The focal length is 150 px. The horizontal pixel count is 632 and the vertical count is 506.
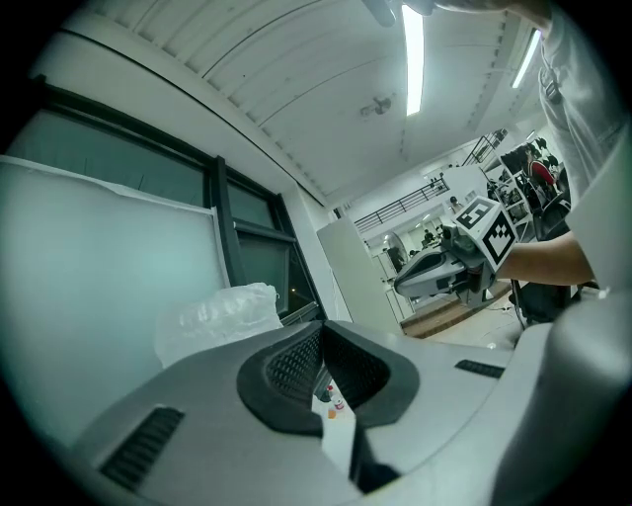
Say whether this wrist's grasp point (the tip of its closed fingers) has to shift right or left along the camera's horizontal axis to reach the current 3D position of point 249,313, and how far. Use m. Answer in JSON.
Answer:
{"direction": "left", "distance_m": 0.136}

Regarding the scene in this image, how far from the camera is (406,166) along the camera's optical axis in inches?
94.71

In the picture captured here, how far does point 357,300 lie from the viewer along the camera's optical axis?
57.15 inches

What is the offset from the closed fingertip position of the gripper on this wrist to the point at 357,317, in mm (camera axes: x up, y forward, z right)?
(-640, 1320, 402)

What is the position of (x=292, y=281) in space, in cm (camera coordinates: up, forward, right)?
(-34.8, 165.2, -28.6)

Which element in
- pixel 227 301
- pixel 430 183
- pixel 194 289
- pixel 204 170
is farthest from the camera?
pixel 430 183

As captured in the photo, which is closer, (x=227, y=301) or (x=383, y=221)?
(x=227, y=301)

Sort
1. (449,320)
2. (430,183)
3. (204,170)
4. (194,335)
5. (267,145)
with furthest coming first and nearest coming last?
(430,183) > (449,320) > (267,145) > (204,170) > (194,335)

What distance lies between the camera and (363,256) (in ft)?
4.816

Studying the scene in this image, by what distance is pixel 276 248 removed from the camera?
154.5 centimetres

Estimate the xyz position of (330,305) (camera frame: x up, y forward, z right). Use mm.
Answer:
(-593, 1533, 130)

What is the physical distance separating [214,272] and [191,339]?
0.734 metres

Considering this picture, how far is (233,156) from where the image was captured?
1.122 meters

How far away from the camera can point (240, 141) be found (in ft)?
3.400

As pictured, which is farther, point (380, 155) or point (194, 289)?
point (380, 155)

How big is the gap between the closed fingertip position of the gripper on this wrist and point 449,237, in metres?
0.228

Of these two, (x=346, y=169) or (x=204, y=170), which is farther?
(x=346, y=169)

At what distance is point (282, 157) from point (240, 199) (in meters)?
0.727

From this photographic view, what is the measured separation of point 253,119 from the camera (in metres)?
1.085

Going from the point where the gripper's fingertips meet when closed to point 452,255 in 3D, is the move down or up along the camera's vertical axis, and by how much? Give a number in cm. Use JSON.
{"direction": "up", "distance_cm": 4.5}

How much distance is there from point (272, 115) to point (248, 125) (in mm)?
264

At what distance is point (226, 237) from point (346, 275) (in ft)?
3.761

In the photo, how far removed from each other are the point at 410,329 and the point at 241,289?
2501 mm

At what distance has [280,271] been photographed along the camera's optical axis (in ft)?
5.030

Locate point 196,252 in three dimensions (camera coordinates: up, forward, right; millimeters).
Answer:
(-12, 705, -689)

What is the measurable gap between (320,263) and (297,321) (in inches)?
26.81

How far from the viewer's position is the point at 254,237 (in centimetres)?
119.2
